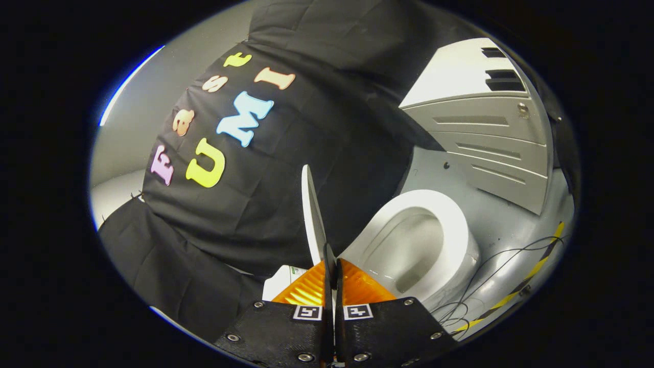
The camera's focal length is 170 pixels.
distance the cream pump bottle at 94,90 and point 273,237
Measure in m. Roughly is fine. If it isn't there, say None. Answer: None
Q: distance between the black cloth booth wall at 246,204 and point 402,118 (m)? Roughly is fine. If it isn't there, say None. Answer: 1.29 m
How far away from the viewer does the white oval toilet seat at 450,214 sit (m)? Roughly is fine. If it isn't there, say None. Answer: 0.28 m
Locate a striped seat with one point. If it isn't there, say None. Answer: None
